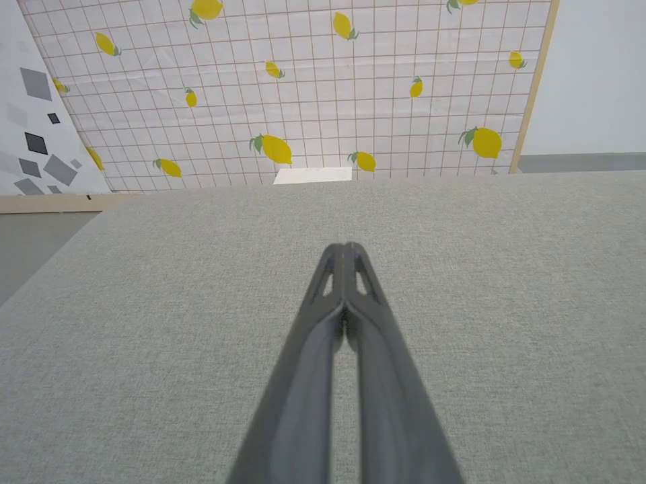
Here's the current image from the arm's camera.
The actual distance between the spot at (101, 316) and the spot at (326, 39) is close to 74 centimetres.
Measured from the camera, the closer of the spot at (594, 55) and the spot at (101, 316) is the spot at (101, 316).
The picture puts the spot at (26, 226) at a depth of 113 centimetres.
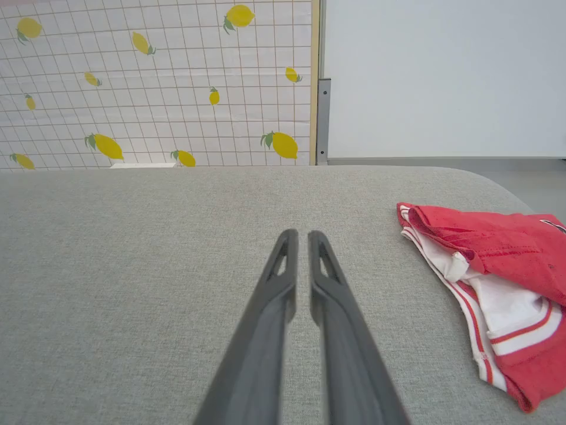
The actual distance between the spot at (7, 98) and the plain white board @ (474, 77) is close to 150 centimetres.
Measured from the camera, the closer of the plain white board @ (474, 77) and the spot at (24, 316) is the spot at (24, 316).
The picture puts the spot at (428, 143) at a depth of 107 centimetres.
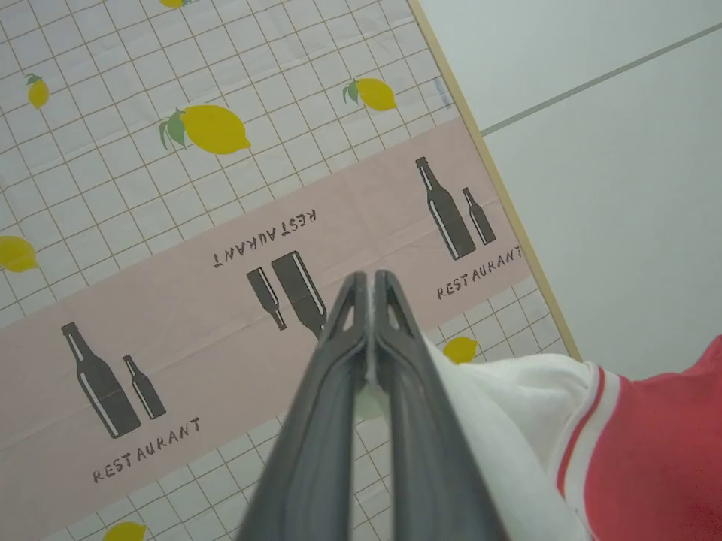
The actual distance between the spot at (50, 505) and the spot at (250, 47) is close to 76 centimetres.
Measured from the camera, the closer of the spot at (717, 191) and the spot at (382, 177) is the spot at (382, 177).
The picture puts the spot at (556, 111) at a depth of 73 centimetres.
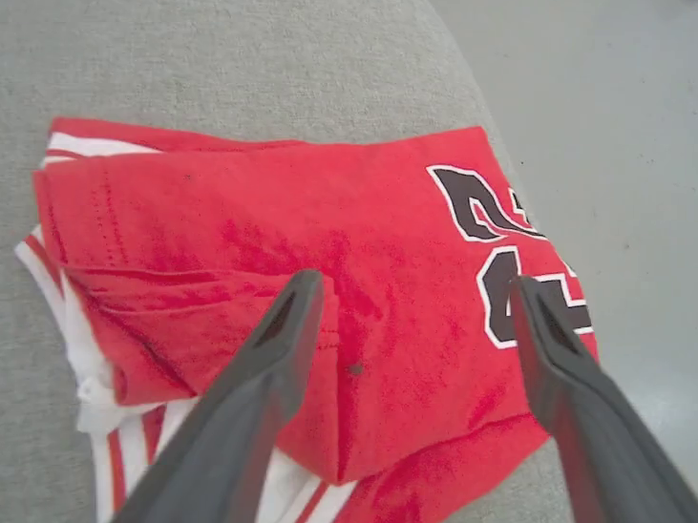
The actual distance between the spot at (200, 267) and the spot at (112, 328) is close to 3 centimetres.
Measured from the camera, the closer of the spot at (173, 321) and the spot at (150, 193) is the spot at (173, 321).
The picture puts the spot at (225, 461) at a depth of 7 centimetres.
